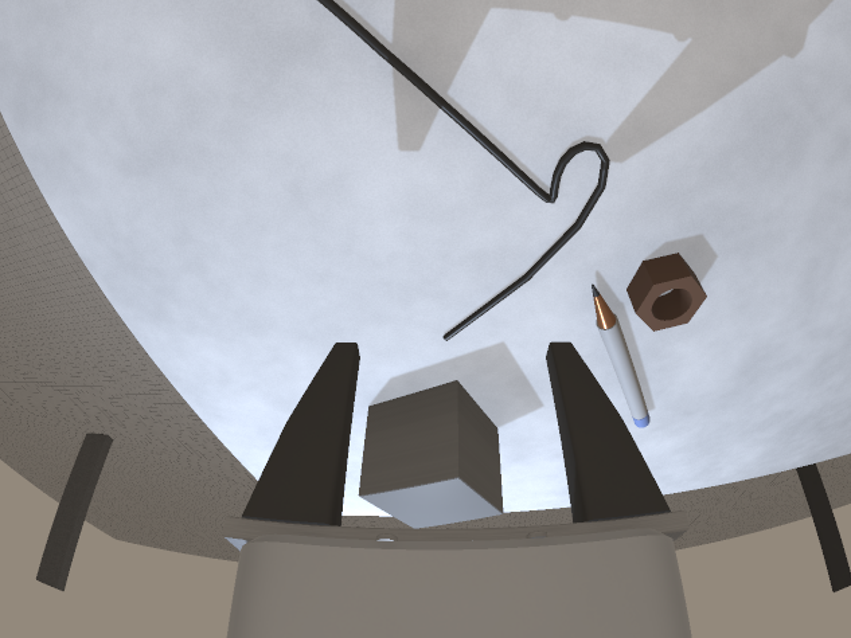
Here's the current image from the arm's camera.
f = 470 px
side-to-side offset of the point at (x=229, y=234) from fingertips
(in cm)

10cm to the left

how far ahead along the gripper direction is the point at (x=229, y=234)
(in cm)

6cm

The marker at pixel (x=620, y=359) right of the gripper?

Yes

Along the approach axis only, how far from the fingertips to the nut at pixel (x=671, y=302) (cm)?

5cm

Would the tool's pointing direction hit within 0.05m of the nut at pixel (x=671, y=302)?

No

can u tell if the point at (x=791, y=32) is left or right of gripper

Right

